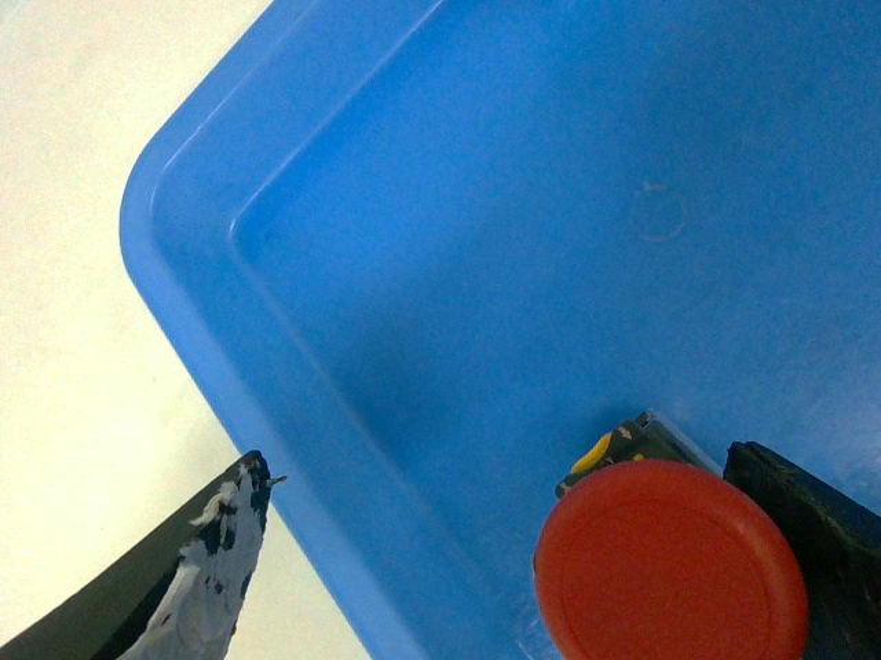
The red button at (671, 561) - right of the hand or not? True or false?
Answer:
true
